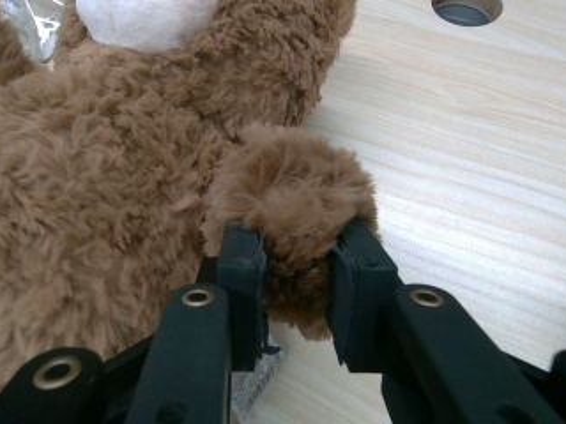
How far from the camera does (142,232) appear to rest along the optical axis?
0.430ft

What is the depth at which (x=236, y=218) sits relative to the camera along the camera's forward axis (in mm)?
97

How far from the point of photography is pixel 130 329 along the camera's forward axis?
0.12 m

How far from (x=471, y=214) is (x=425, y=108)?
7.6 centimetres

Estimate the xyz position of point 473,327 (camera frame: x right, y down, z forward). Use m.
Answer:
(0.031, 0.019, 0.066)

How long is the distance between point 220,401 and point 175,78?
13.5 cm

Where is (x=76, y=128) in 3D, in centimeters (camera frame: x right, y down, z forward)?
(-7.2, -3.0, 13.0)

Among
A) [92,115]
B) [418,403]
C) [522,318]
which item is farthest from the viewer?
[522,318]

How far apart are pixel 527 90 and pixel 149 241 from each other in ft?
0.83

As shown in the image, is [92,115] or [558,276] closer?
[92,115]

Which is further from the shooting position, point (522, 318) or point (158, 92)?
point (522, 318)

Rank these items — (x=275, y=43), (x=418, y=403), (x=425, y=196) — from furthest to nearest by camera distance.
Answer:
(x=425, y=196) → (x=275, y=43) → (x=418, y=403)

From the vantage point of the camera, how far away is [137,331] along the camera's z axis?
4.93 inches

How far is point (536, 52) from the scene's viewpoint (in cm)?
26.9

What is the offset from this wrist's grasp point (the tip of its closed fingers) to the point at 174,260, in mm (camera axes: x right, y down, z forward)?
(-37, 7, 10)

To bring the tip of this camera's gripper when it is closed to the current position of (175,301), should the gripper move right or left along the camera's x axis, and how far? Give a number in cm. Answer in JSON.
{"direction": "left", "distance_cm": 2.1}

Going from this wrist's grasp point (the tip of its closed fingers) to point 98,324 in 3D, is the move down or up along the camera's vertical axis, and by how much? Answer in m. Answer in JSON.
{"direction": "down", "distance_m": 0.027}

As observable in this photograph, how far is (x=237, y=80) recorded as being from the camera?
6.41 inches

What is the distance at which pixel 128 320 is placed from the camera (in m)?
0.12

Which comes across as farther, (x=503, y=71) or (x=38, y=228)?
(x=503, y=71)

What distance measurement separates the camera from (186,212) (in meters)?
0.13

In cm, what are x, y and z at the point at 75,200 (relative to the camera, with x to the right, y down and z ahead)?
(-6.8, -0.4, 12.1)

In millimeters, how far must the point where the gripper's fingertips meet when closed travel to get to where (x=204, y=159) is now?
54

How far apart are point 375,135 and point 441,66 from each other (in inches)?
2.95

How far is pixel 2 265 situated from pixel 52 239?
0.60 inches

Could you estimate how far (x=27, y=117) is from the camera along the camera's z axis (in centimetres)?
12.7

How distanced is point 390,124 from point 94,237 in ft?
0.62
